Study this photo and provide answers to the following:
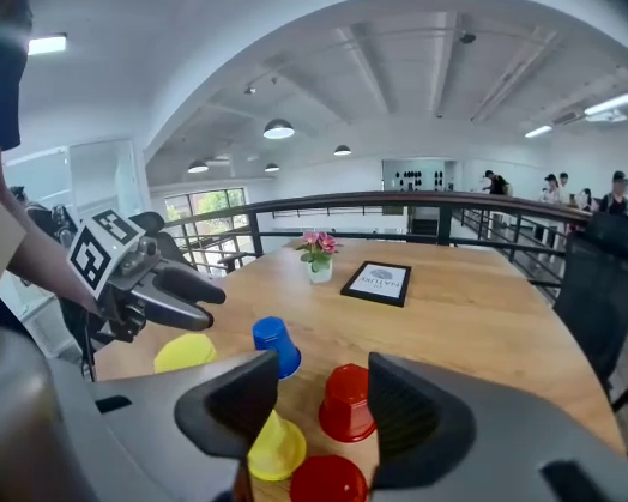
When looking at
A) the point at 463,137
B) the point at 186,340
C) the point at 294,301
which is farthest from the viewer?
the point at 463,137

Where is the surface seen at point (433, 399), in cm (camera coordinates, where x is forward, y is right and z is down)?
(4.3, 4.0, 5.0)

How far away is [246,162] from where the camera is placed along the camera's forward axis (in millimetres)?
5666

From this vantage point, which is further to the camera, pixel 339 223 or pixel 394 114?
pixel 339 223

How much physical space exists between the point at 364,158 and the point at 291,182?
104.91 inches

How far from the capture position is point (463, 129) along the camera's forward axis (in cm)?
362.1

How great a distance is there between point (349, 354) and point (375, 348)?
0.151 feet

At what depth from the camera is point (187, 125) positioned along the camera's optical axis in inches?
136.03

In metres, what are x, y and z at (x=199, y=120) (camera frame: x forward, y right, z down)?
(3.455, -2.704, -3.118)

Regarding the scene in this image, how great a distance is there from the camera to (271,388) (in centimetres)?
7.9

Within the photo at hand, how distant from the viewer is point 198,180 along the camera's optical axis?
4.792 metres

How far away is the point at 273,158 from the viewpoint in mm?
6210

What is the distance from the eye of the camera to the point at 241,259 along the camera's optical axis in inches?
55.17

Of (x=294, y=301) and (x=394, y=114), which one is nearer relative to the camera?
(x=294, y=301)

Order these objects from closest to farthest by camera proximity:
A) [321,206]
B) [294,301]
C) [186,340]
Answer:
1. [186,340]
2. [294,301]
3. [321,206]

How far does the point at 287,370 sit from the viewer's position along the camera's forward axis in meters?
0.236

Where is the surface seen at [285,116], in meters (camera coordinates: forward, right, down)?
(4.269, -0.770, -3.568)

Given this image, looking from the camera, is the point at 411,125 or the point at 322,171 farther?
the point at 322,171

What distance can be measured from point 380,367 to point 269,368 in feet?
0.185

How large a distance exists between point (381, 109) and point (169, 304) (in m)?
5.991

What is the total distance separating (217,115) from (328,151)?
346.1 cm

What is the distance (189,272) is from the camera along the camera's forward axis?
24.2cm

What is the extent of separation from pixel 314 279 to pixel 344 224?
565.2cm
